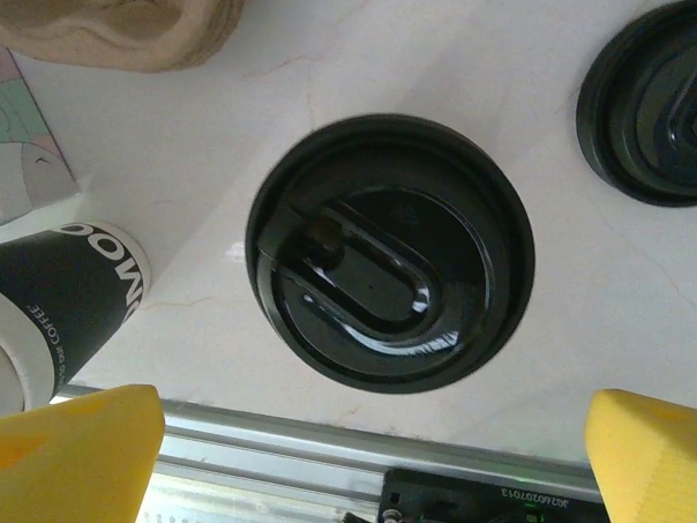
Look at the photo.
For the fingers to line up with the loose black lid, the hand should shift 121 mm to the right.
For the TCP to aim directly at the takeout coffee, the required in-plane correction is 5 mm to the right and 16 mm up.
The fingertips would draw level with the takeout coffee after a forward move of 39 mm.
In the gripper's forward direction, the gap from the tips to the loose black lid measures 123 mm.
